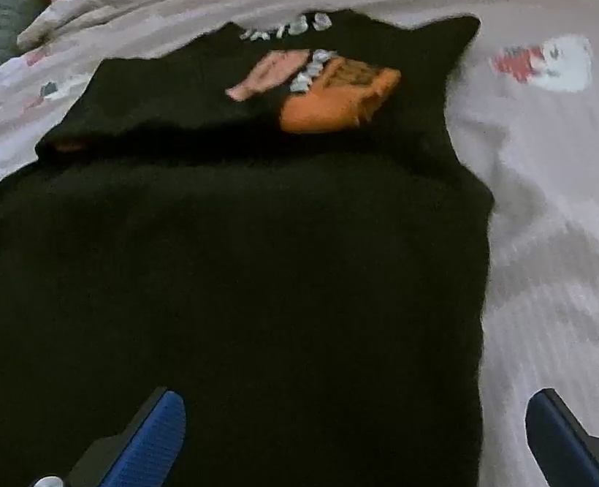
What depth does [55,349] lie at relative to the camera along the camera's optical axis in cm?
20.3

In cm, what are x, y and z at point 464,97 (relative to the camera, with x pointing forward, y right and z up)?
(28.8, 11.3, 10.4)

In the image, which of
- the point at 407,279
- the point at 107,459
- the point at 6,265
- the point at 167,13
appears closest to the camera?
the point at 107,459

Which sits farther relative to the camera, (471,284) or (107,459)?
(471,284)

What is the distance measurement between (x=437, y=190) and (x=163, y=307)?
0.133 metres

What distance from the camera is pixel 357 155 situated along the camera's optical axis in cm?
24.3

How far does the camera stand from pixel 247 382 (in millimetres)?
159

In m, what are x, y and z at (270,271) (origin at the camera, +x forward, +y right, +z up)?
(0.186, -0.012, -0.012)

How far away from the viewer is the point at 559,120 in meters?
0.247

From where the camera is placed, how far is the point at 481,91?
289 millimetres

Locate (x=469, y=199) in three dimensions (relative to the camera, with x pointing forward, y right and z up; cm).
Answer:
(17.9, 7.1, 1.9)

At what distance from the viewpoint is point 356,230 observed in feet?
0.604

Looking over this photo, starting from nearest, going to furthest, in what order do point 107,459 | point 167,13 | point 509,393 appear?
1. point 107,459
2. point 509,393
3. point 167,13

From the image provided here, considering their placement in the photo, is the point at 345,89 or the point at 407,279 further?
the point at 345,89

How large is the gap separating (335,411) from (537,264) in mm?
101

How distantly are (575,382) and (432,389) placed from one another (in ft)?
0.183

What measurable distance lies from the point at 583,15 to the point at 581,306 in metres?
0.347

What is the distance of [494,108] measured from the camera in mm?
270

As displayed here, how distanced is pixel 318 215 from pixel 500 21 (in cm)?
30.5

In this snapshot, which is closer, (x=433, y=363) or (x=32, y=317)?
(x=433, y=363)

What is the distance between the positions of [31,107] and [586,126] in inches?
24.33

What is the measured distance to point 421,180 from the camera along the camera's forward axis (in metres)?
0.197

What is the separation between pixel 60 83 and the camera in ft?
1.741
